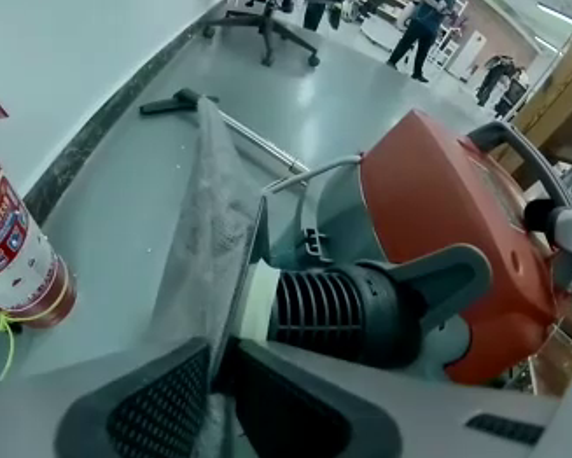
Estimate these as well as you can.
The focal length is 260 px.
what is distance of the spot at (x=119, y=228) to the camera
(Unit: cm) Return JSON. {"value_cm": 45.9}
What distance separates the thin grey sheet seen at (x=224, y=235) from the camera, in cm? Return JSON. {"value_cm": 11.5}
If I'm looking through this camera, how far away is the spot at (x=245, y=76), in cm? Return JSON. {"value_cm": 103.2}
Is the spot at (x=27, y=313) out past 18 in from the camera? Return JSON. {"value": false}
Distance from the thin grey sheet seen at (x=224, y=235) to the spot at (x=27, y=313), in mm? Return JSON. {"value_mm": 363}
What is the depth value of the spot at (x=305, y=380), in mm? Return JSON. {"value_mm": 74}
